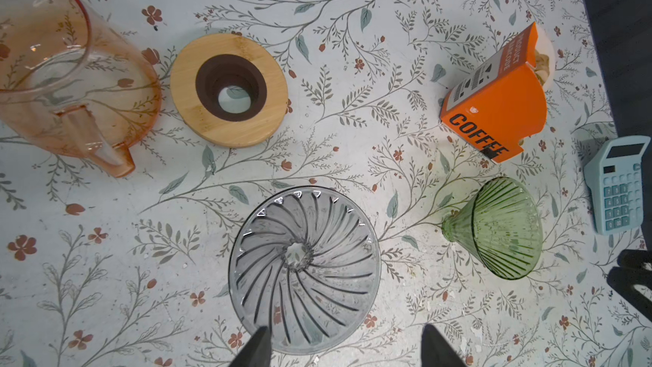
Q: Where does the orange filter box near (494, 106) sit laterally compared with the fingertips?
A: right by 174 mm
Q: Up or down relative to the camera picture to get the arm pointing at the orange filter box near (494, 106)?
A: up
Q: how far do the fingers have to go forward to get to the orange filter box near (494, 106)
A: 237 mm
